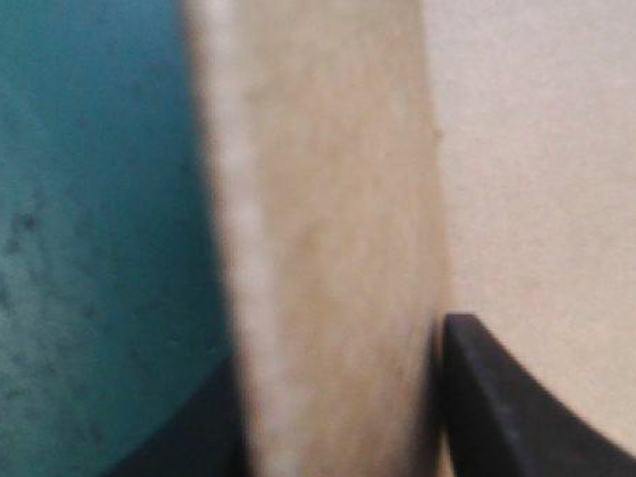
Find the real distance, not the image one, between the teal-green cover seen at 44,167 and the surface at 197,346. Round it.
6 centimeters.

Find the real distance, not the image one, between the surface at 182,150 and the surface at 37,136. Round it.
4 centimeters.

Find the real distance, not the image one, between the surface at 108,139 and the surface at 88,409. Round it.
7 centimeters.

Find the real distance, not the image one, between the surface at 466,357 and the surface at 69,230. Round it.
12 centimeters.

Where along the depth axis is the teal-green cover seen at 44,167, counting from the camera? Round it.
18 centimeters.

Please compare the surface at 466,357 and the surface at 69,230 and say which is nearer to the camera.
The surface at 466,357.

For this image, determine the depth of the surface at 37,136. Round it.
18 centimeters.

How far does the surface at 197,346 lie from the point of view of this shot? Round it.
19 centimeters.

